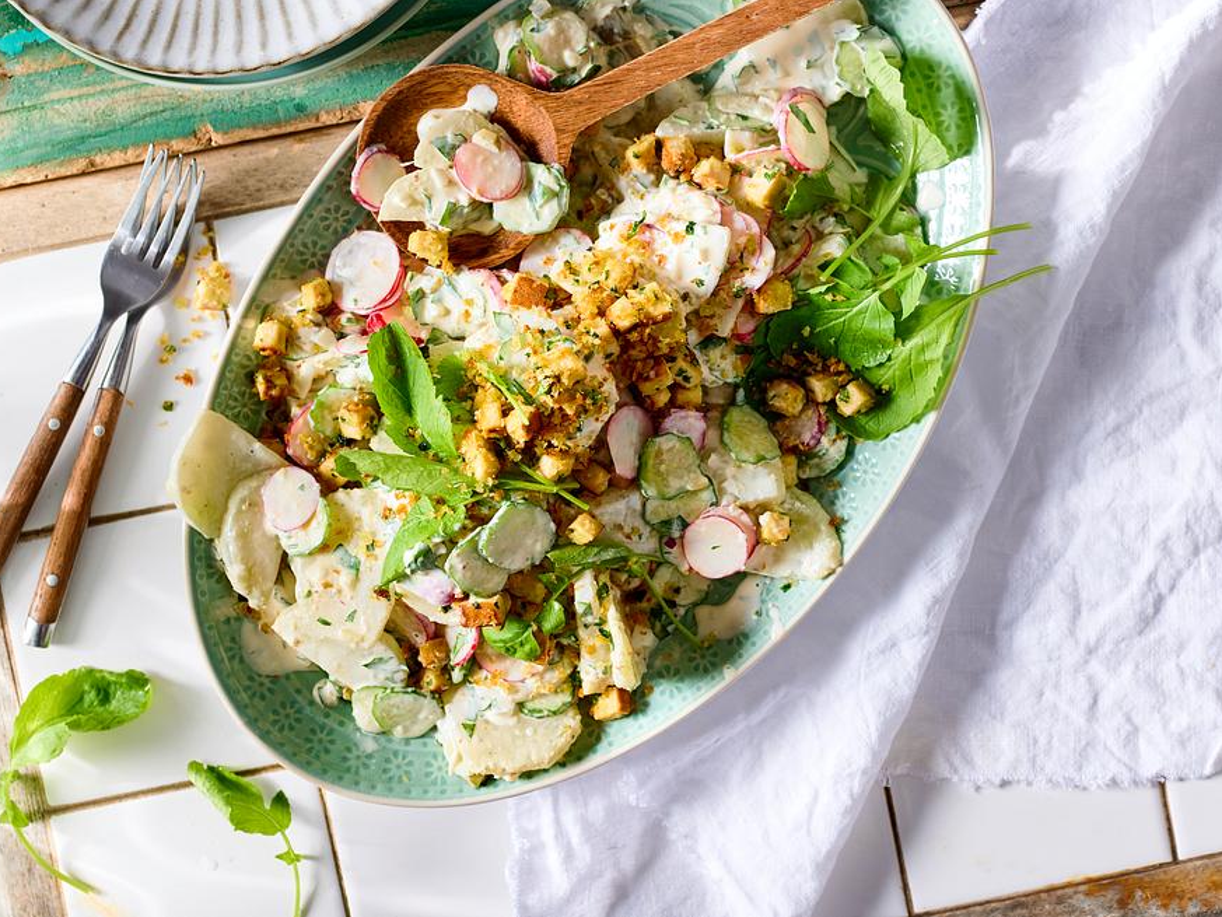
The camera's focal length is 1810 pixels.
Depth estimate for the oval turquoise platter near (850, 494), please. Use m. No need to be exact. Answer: About 0.68 m from the camera.
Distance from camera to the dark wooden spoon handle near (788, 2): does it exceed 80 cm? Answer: no
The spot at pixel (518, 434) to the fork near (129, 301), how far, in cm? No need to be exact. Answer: 19 cm
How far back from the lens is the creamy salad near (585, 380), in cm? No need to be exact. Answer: The creamy salad near (585, 380) sits about 63 cm away.
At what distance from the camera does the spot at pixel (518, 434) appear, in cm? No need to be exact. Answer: 62 cm or so.
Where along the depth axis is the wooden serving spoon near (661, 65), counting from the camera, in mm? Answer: 664 mm from the camera.
